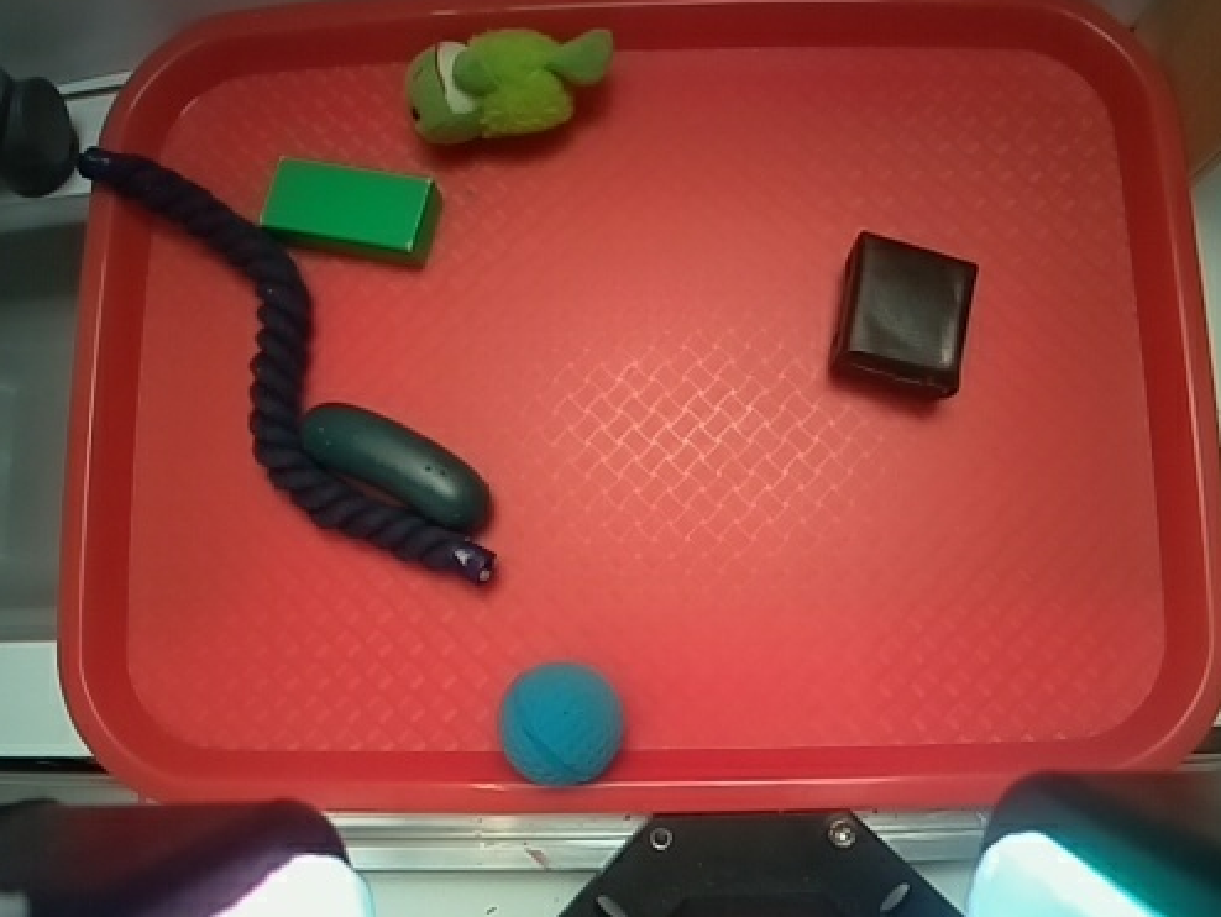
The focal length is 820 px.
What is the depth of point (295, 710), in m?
0.292
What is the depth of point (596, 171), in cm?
30.6
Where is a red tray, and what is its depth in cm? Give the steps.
Pixel: (1128, 448)
Opposite edges: (72, 404), (1212, 393)
Apparent span = √((1212 − 72)² + (404 − 393)²) = 1140 px
Real span ≈ 41.4 cm
Distance = focal length × real span ÷ apparent span = 820 × 41.4 ÷ 1140 = 29.8 cm
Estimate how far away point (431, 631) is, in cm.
29.3
